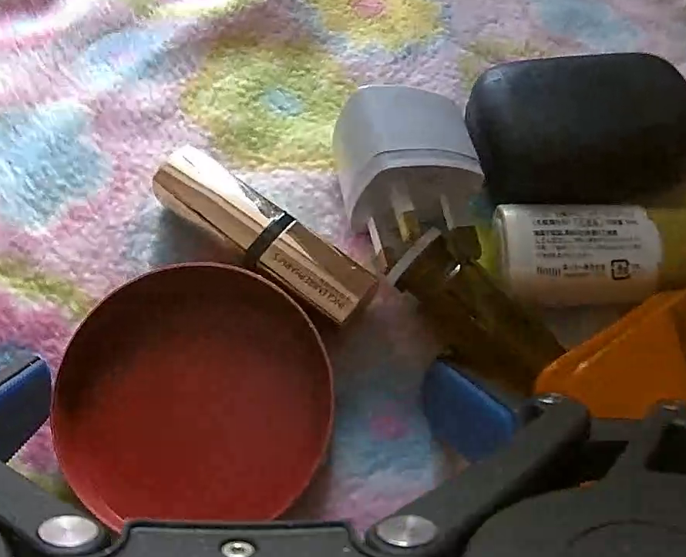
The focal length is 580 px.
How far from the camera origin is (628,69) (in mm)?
170

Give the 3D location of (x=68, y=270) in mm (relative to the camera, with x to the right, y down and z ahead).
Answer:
(-82, -2, 160)

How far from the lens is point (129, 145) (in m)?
0.18

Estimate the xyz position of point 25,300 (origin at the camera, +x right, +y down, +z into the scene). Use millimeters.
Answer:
(-94, 8, 154)

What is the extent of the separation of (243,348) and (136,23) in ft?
0.49

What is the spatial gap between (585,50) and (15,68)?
0.23m

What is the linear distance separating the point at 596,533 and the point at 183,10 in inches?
8.72

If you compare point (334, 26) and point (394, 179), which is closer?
point (394, 179)

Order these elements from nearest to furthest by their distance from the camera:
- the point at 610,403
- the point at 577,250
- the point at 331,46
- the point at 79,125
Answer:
the point at 610,403 → the point at 577,250 → the point at 79,125 → the point at 331,46

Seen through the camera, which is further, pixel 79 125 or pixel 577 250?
pixel 79 125

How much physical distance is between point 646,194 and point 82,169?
0.618 feet

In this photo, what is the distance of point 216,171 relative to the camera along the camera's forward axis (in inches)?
6.31

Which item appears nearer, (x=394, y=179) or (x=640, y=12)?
(x=394, y=179)

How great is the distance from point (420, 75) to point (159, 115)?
95mm

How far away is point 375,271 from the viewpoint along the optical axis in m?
0.17

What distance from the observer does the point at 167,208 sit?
0.564 feet

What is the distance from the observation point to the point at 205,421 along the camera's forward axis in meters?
0.14

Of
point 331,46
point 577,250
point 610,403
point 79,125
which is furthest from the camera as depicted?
point 331,46

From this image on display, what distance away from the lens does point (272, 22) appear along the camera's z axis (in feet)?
0.68

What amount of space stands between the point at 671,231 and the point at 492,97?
0.07 metres

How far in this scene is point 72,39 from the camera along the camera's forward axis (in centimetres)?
20.1

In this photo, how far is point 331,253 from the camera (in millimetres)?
153

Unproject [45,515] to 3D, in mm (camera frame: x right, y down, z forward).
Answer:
(-35, 31, 60)
